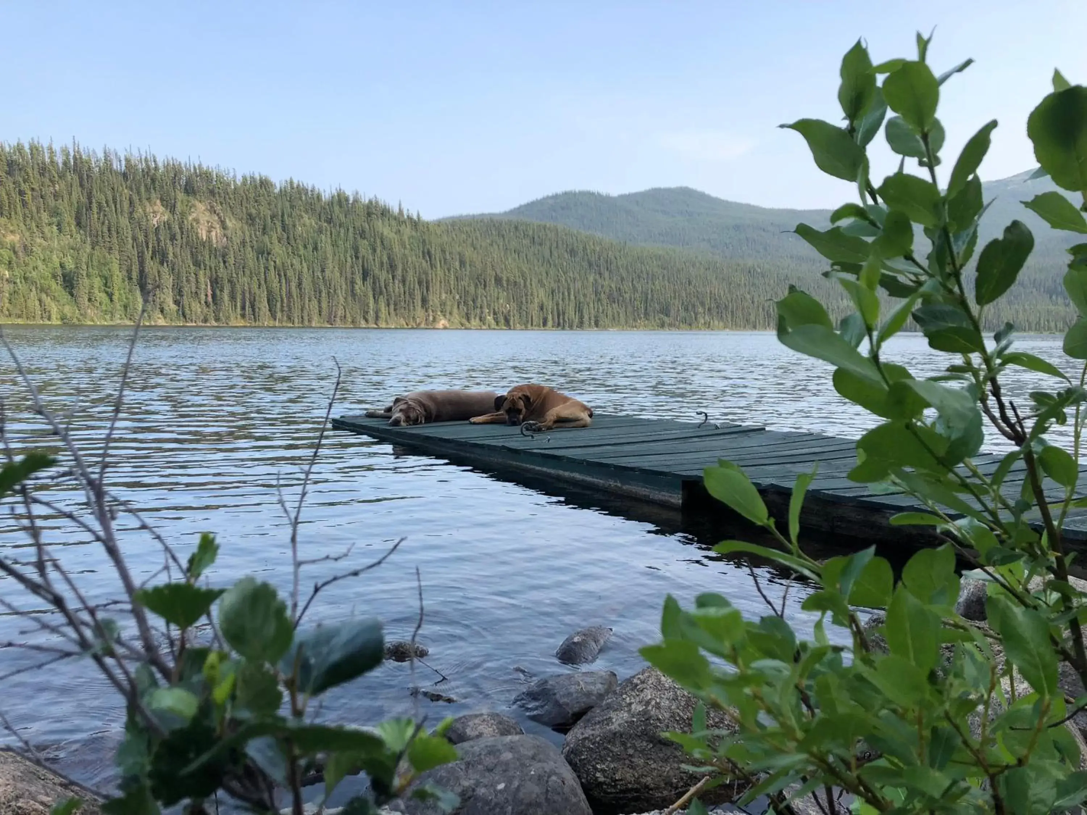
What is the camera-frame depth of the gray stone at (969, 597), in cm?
568.0
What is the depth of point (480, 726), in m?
4.426
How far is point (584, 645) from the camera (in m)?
5.895
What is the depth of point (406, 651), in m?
5.668
